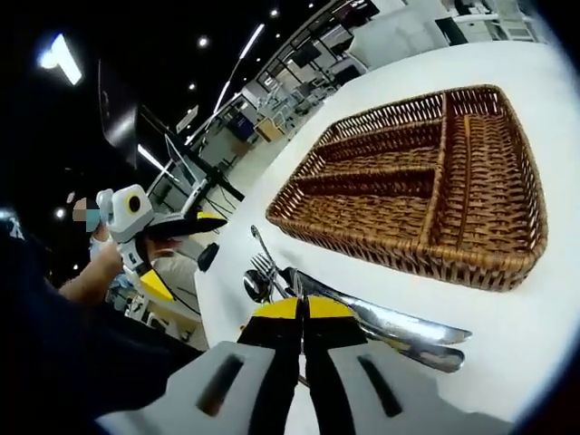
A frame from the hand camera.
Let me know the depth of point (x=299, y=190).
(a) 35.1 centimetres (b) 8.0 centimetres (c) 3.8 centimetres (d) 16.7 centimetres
(a) 35.1 centimetres
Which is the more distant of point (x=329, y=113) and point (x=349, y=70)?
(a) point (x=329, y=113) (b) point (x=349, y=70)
(b) point (x=349, y=70)
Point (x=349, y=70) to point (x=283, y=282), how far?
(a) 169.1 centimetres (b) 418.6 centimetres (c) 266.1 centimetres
(b) 418.6 centimetres
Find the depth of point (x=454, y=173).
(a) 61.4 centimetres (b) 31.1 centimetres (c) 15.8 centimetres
(c) 15.8 centimetres
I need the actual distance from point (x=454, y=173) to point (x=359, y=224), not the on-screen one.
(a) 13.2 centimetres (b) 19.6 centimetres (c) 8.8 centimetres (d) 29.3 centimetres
(a) 13.2 centimetres
